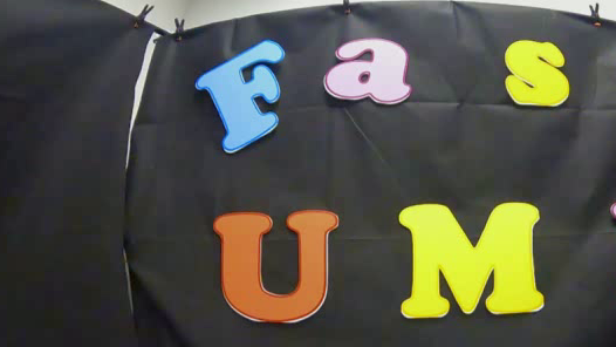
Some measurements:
(1) camera to point column 474, row 175 distance pls
(in cm)
Solution: 80.2
(2) camera to point column 512, row 133 distance pls
(in cm)
Solution: 80.4
(3) camera to point column 104, row 331 distance pls
(in cm)
Solution: 76.3
(4) camera to point column 206, row 170 distance pls
(in cm)
Solution: 94.1
